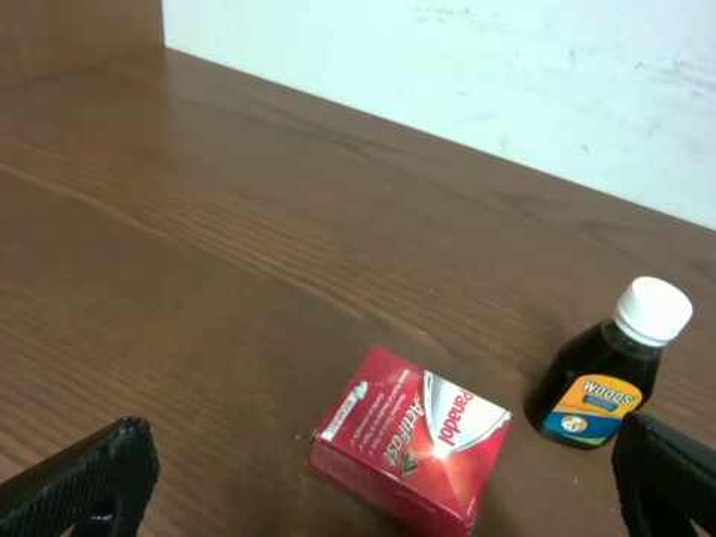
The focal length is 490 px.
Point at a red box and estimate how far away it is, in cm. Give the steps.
Position in the image: (407, 437)
Opposite edges: (334, 405), (486, 482)
Span in pixels = sqrt((486 - 334)**2 + (482 - 405)**2) = 170 px
True span ~ 8.2 cm
Depth = focal length * true span / span in pixels = 490 * 8.2 / 170 = 23.6 cm
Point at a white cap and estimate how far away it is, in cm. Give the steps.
Position in the image: (654, 311)
Opposite edges: (625, 291), (678, 331)
Span in pixels = sqrt((678 - 625)**2 + (331 - 291)**2) = 66 px
True span ~ 3.0 cm
Depth = focal length * true span / span in pixels = 490 * 3.0 / 66 = 22.3 cm
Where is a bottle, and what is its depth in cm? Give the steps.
Position in the image: (597, 385)
Opposite edges: (580, 334), (648, 397)
Span in pixels = sqrt((648 - 580)**2 + (397 - 334)**2) = 93 px
True span ~ 4.8 cm
Depth = focal length * true span / span in pixels = 490 * 4.8 / 93 = 25.3 cm
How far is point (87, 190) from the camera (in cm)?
40.1
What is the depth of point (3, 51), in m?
0.49
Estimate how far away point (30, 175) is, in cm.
40.3
